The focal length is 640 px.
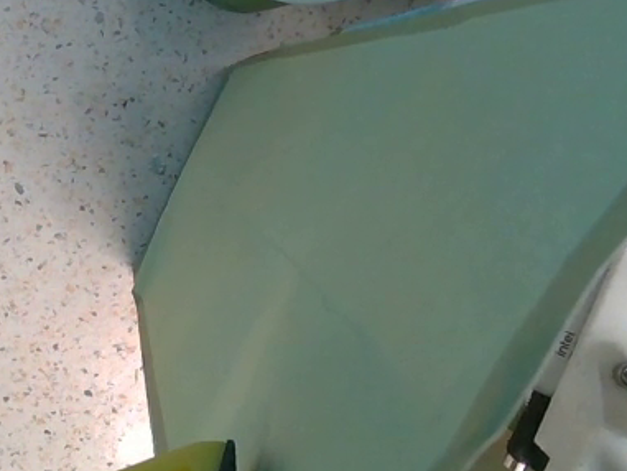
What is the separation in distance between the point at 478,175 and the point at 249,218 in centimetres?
9.4

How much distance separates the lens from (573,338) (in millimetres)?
140

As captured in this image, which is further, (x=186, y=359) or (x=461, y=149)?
(x=186, y=359)

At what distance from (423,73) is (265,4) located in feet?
0.500

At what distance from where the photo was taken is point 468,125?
92mm

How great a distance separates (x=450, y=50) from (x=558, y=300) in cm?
5.8

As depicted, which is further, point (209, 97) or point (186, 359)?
point (209, 97)

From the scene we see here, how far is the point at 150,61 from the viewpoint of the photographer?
0.290 meters

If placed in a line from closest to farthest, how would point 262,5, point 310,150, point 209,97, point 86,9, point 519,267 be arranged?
point 519,267 → point 310,150 → point 262,5 → point 86,9 → point 209,97

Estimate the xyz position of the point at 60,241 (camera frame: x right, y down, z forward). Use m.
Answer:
(-0.119, 0.003, 0.291)

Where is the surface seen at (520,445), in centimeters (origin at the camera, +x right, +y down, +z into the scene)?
(4.4, 4.5, 14.2)

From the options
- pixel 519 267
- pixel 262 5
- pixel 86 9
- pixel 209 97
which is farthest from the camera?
pixel 209 97

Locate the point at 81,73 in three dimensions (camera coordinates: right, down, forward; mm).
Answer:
(-105, -74, 282)

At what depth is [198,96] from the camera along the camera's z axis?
0.986 feet

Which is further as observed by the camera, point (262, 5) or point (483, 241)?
point (262, 5)

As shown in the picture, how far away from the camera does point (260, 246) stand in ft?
0.489

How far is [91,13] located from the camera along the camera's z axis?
279 millimetres

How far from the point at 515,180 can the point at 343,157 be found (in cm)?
5.5

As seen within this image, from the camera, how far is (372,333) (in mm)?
87

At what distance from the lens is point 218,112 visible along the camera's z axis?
0.287 m

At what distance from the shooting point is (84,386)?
1.005 ft

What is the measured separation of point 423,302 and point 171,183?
0.783 feet

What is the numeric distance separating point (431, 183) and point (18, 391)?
272 mm
